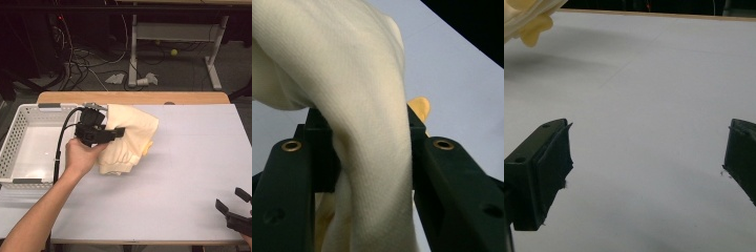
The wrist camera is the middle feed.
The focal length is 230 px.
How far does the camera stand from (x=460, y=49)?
0.474 meters

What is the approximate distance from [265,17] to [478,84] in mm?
426

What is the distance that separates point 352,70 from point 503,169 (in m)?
0.336

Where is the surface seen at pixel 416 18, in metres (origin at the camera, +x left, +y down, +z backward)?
(-0.075, -0.216, -0.472)

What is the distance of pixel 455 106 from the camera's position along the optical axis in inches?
14.86

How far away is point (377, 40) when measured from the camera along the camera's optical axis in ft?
0.289

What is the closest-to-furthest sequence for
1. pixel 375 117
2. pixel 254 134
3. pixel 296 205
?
1. pixel 296 205
2. pixel 375 117
3. pixel 254 134

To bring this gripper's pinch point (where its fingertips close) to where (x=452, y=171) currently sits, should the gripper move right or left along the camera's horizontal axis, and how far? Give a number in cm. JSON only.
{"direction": "right", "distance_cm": 3.3}

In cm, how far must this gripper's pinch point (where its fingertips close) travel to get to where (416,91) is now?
26.6

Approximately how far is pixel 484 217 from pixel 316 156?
0.056m

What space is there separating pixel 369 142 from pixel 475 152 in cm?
30.4

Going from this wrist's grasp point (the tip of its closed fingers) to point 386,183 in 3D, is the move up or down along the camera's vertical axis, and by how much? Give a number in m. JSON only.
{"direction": "down", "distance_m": 0.023}

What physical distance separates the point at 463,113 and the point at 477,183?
329mm

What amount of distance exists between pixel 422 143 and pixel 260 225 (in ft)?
0.201

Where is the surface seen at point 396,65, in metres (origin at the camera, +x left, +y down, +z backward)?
(-0.007, -0.024, -0.093)

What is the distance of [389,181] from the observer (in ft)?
0.242

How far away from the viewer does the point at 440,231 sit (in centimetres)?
7.1

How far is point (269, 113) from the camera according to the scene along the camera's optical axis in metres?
0.245

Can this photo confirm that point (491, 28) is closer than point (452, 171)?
No

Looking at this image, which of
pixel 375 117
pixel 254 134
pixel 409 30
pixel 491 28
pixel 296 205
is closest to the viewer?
pixel 296 205

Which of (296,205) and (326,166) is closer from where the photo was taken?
(296,205)

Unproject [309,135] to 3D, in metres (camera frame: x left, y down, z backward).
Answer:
(0.026, 0.004, -0.082)

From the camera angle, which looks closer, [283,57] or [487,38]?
[283,57]

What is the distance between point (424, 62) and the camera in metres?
0.407

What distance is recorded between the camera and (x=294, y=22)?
0.225ft

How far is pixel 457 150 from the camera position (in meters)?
0.081

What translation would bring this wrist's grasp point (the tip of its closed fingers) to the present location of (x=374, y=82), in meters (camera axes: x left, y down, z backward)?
(-0.010, -0.011, 0.027)
